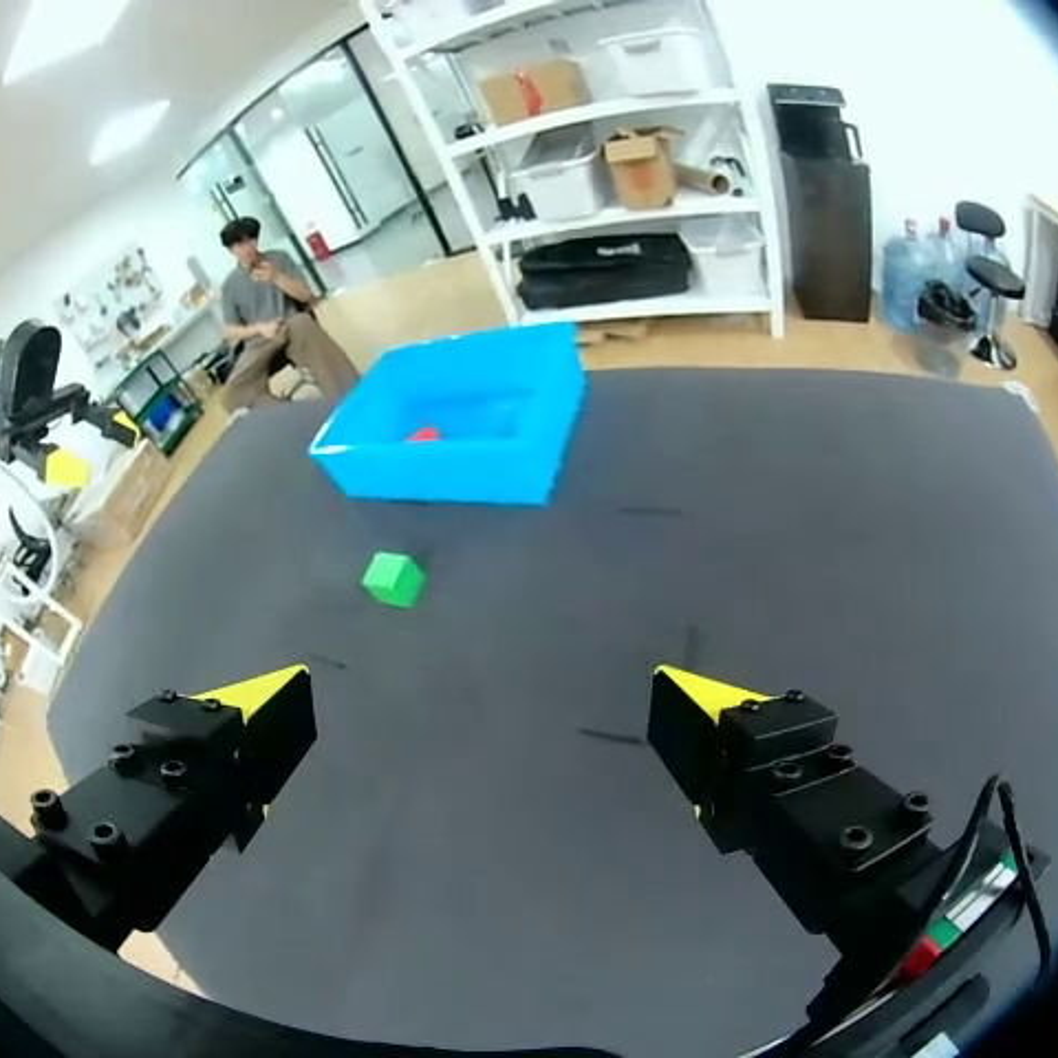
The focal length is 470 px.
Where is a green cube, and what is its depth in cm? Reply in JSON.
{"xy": [393, 578], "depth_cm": 33.6}
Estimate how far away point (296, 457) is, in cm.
57.1
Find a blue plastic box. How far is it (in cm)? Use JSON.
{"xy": [501, 395], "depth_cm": 48.3}
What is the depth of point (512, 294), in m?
1.83
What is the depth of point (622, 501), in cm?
34.4
